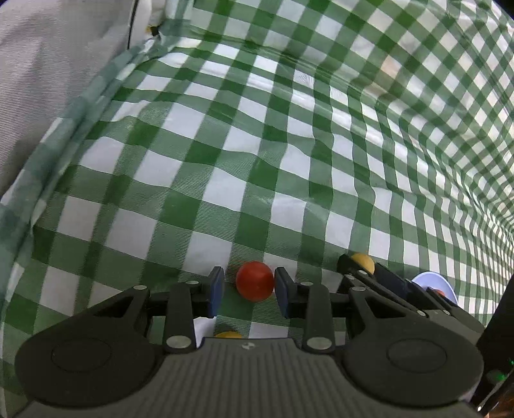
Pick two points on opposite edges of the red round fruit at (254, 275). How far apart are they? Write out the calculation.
True size ≈ 2.8 cm
Edge pixels: (254, 260), (254, 302)
Size in pixels = 302 - 260 = 42 px
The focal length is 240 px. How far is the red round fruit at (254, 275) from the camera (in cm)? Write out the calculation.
Depth = focal length · true size / size in pixels = 240 · 2.8 / 42 = 16.0 cm
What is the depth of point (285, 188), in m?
0.223
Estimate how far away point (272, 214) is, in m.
0.210
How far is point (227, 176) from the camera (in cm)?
20.6
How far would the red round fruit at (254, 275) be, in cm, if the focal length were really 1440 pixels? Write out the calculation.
Depth = focal length · true size / size in pixels = 1440 · 2.8 / 42 = 96.0 cm
